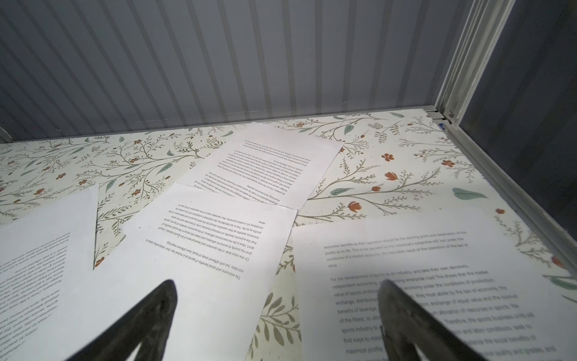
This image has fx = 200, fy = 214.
On which side, left or right, of the fingers is the sheet seen at 443,253?
Options: right | left
=> right
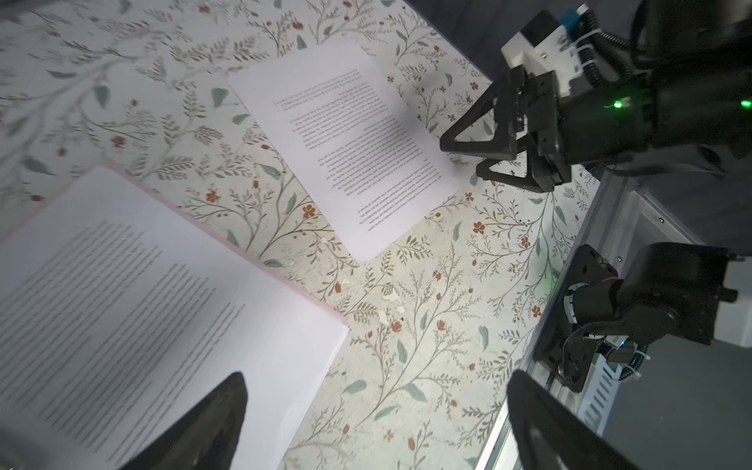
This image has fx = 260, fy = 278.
On which side, left or right, of the fingers is the paper seen at 364,157?
Options: left | right
=> left
